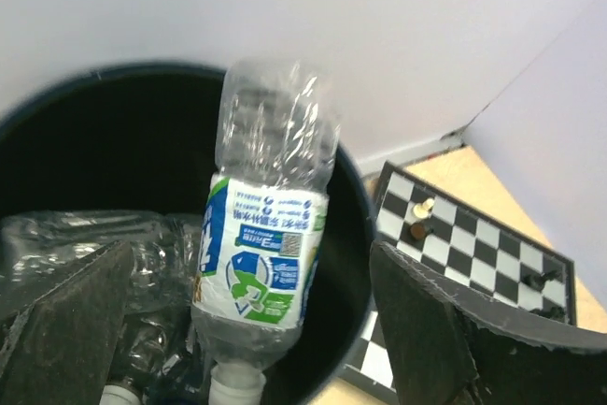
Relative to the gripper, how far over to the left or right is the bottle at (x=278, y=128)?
right: 11 mm
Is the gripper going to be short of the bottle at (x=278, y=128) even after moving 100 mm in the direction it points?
no
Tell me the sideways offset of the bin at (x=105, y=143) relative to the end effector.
left: 108 mm
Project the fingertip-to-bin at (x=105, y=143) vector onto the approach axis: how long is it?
125 mm
